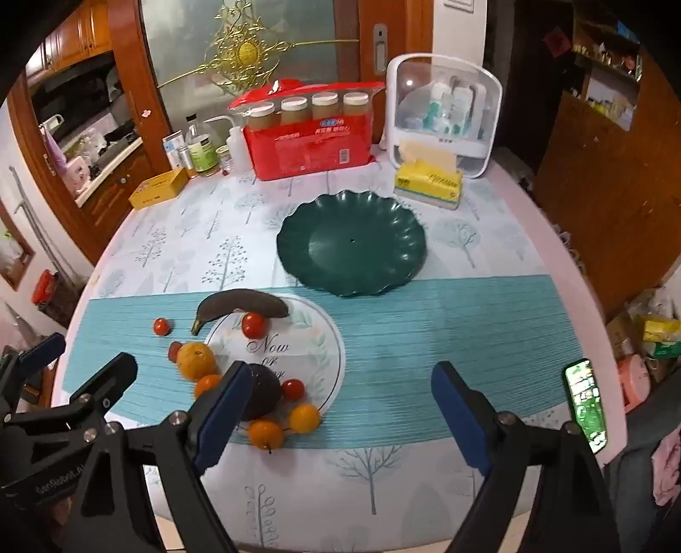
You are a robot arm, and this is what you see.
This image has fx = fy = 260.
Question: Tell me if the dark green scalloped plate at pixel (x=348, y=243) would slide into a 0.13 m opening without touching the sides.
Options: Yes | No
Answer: No

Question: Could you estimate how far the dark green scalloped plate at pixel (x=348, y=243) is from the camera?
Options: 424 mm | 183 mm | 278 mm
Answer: 424 mm

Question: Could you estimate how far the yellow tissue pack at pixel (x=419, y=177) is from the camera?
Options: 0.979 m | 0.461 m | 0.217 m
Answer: 0.461 m

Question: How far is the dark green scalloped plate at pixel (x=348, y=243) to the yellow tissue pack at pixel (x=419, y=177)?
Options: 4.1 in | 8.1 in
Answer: 8.1 in

